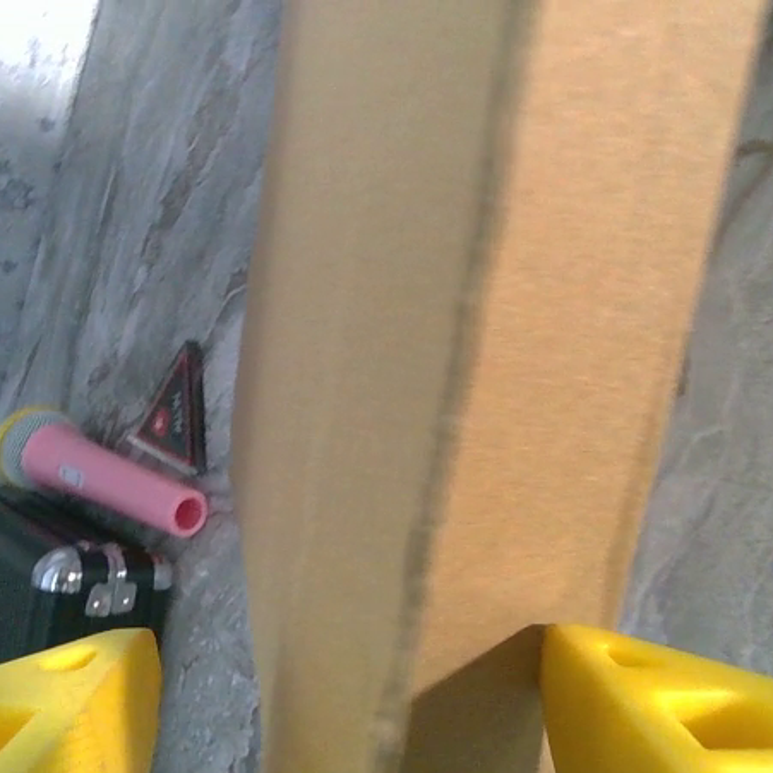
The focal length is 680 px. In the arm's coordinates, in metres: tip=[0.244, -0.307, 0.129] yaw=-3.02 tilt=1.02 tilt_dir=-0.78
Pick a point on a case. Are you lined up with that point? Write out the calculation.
Case: at (23, 578)
Going straight down, the gripper lands at: (356, 664)
Gap right in the picture ~ -0.237 m
Gap up in the picture ~ 0.021 m
Picture right, in the arm's axes = (cos(yaw), sin(yaw)) = (cos(-3.02), sin(-3.02)) = (-0.993, -0.121)
Picture up, in the arm's axes = (-sin(yaw), cos(yaw)) = (0.121, -0.993)
Move = gap right * picture right + gap up * picture up = -0.237 * (-0.993, -0.121) + 0.021 * (0.121, -0.993) = (0.238, 0.008) m
New position = tip + move = (0.244, -0.307) + (0.238, 0.008) = (0.482, -0.299) m
Length of the move = sqrt(0.238**2 + 0.008**2) = 0.238 m
Lined up (within 0.02 m)? 0.238 >= 0.02, so no
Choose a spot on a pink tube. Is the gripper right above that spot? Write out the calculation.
Pink tube: at (60, 461)
Going straight down, the gripper lands at: (356, 664)
Gap right in the picture ~ -0.285 m
Gap up in the picture ~ 0.084 m
Picture right, in the arm's axes = (cos(yaw), sin(yaw)) = (cos(-3.02), sin(-3.02)) = (-0.993, -0.121)
Picture up, in the arm's axes = (-sin(yaw), cos(yaw)) = (0.121, -0.993)
Move = gap right * picture right + gap up * picture up = -0.285 * (-0.993, -0.121) + 0.084 * (0.121, -0.993) = (0.293, -0.049) m
New position = tip + move = (0.244, -0.307) + (0.293, -0.049) = (0.537, -0.356) m
Length of the move = sqrt(0.293**2 + (-0.049)**2) = 0.297 m
Lined up (within 0.02 m)? 0.297 >= 0.02, so no
